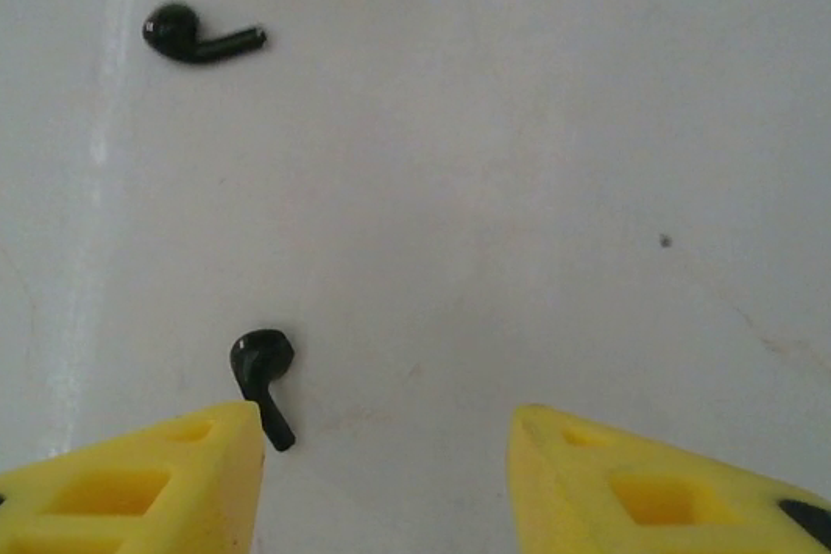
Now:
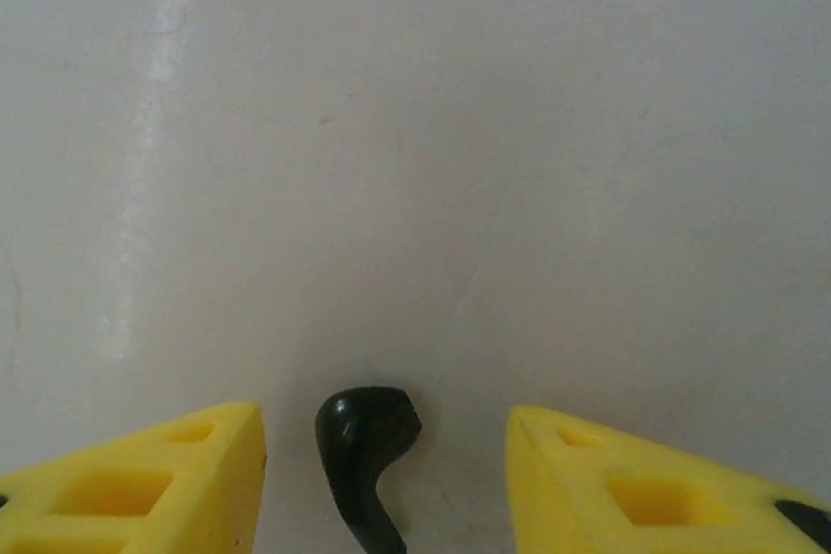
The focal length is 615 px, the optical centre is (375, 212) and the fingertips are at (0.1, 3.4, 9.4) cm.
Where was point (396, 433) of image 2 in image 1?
[278, 357]
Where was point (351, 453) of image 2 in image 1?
[254, 374]
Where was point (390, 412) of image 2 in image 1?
[272, 345]
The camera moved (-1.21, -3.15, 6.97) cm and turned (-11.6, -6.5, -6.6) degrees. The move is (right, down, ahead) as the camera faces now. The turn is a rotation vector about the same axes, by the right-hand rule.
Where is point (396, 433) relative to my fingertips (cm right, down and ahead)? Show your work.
Same point in image 1: (278, 357)
Lens distortion: small
Corrected for the turn = (278, 357) rotated by (11.6, 6.5, 6.6) degrees = (342, 221)
Parallax in y = 221 - 433 = -212 px
Pixels from centre = 221 - 212 = 9 px
Depth = (focal length × move down - pixels from centre × move ahead) / parallax = (615 × (-3.15) - 9 × 6.97) / (-212) = (-1937.25 - 62.73) / (-212) = -1999.98 / (-212) = 9.4 cm
Right of the camera = (x - centre x) × depth / focal length = (396 - 375) × 9.4 / 615 = 0.3 cm
Down from the camera = (y - centre y) × depth / focal length = (433 - 212) × 9.4 / 615 = 3.4 cm
From the fingertips = (right, down, depth) - fingertips = (0.3, 3.4, 9.4) - (0.1, 3.4, 9.4) = (0.2, 0.0, 0.0) cm
Between the fingers? yes
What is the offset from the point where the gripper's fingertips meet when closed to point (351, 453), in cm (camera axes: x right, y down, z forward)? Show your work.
Same point in image 1: (254, 374)
Lens distortion: small
Corrected for the turn = (254, 374) rotated by (11.6, 6.5, 6.6) degrees = (318, 234)
Parallax in y = 234 - 453 = -219 px
Pixels from centre = 234 - 212 = 22 px
Depth = (focal length × move down - pixels from centre × move ahead) / parallax = (615 × (-3.15) - 22 × 6.97) / (-219) = (-1937.25 - 153.34) / (-219) = -2090.59 / (-219) = 9.5 cm
Right of the camera = (x - centre x) × depth / focal length = (351 - 375) × 9.5 / 615 = -0.4 cm
Down from the camera = (y - centre y) × depth / focal length = (453 - 212) × 9.5 / 615 = 3.7 cm
From the fingertips = (right, down, depth) - fingertips = (-0.4, 3.7, 9.5) - (0.1, 3.4, 9.4) = (-0.5, 0.3, 0.1) cm
Between the fingers? yes
